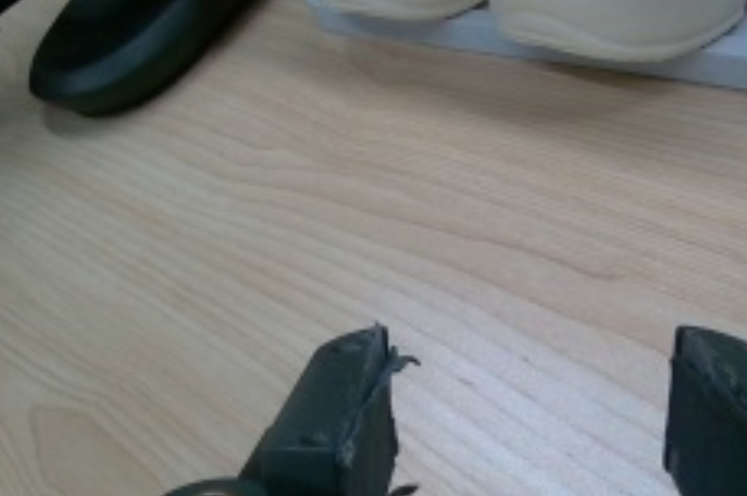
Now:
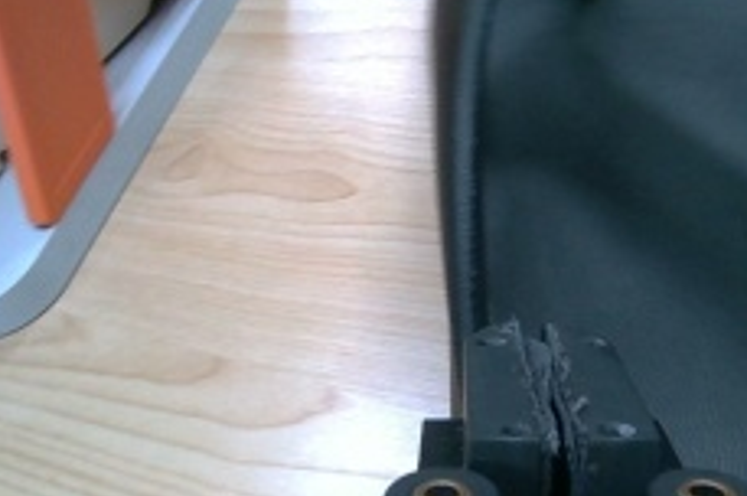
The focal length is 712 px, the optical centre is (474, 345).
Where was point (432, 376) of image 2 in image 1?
out of view
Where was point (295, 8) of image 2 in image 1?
out of view
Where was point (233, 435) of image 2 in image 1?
out of view
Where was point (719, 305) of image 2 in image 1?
out of view
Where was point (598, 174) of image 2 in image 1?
out of view
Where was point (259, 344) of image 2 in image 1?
out of view
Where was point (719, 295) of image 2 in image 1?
out of view
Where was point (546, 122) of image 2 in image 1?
out of view
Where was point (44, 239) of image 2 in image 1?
out of view
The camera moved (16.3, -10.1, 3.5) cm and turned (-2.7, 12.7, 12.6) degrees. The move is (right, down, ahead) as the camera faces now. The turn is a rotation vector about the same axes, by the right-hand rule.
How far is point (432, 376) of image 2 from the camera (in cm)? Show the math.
Match in image 1: out of view, so can't triangulate
Depth by eye ≈ 16.4 cm
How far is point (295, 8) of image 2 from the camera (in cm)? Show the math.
Match in image 1: out of view, so can't triangulate
Depth by eye ≈ 24.0 cm
